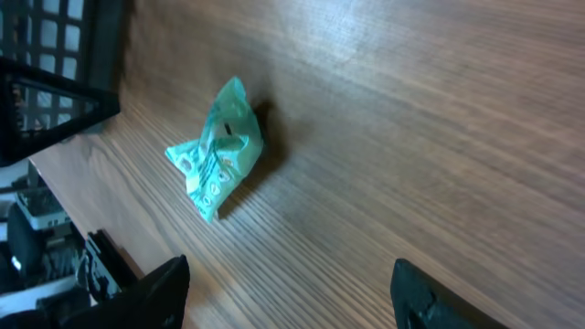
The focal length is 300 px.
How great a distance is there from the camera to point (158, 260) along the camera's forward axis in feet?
1.22

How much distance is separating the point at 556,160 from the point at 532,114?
2.5 centimetres

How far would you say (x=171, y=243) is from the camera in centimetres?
35.1

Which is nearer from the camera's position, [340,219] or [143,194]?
[340,219]

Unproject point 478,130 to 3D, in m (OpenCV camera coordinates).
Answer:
(0.106, -0.019, 0.165)

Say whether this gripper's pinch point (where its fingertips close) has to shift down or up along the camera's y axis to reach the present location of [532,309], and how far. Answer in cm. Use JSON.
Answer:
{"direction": "down", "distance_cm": 4.4}

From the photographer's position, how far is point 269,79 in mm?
246

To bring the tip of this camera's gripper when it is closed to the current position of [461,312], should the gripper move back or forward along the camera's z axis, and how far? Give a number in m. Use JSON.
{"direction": "back", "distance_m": 0.034}

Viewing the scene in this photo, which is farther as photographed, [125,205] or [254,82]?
[125,205]

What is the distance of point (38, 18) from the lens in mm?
304

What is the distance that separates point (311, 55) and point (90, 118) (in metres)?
0.16

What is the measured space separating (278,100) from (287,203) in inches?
3.32

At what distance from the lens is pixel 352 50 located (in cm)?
20.2

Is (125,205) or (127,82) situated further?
(125,205)

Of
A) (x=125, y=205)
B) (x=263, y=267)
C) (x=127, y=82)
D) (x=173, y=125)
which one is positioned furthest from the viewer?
(x=125, y=205)

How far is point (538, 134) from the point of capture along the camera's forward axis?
0.15 m

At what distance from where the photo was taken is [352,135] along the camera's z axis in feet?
0.68

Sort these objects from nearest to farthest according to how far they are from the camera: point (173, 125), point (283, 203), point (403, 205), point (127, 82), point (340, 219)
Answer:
point (403, 205) → point (340, 219) → point (283, 203) → point (173, 125) → point (127, 82)

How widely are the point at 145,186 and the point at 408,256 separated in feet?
1.04

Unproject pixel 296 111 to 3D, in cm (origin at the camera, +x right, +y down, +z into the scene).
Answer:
(0.5, -4.1, 23.3)

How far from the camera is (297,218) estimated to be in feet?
0.79

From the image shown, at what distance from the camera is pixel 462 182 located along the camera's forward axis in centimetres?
17.2

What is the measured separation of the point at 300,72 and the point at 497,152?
0.14m

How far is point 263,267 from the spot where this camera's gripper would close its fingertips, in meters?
0.18

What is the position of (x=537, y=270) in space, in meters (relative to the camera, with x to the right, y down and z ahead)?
(0.131, 0.057, 0.156)

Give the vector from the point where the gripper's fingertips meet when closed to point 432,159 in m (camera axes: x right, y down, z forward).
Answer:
(0.087, -0.037, 0.085)

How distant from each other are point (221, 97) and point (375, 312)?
7.73 inches
